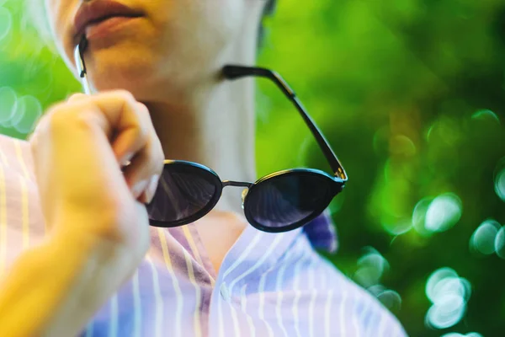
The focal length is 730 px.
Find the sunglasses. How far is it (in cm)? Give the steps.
Pixel: (260, 195)
Edge pixels: (86, 89), (341, 188)
Span in pixels = √((341 - 86)² + (188 - 89)²) = 274 px
True span ≈ 15.6 cm
Distance from the camera = focal length · true span / span in pixels = 730 · 15.6 / 274 = 41.6 cm
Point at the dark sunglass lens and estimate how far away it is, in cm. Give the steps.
Pixel: (288, 199)
Edge pixels: (247, 211), (329, 188)
Span in pixels = √((329 - 247)² + (211 - 188)²) = 85 px
True span ≈ 5.0 cm
Distance from the camera = focal length · true span / span in pixels = 730 · 5.0 / 85 = 42.9 cm
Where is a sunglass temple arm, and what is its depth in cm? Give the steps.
Pixel: (299, 106)
Edge pixels: (241, 66), (347, 179)
Span in pixels = √((347 - 241)² + (179 - 66)²) = 155 px
True span ≈ 10.3 cm
Distance from the camera = focal length · true span / span in pixels = 730 · 10.3 / 155 = 48.5 cm
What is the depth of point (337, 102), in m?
0.66
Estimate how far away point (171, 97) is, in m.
0.46
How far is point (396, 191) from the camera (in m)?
0.64
